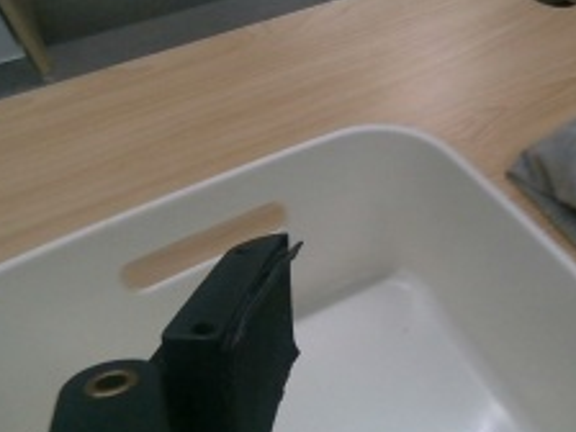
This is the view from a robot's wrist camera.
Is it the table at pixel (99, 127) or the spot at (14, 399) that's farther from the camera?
table at pixel (99, 127)

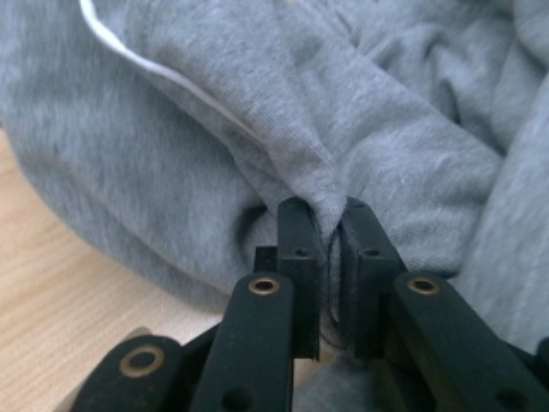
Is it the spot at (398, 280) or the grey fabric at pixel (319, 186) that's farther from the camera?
grey fabric at pixel (319, 186)

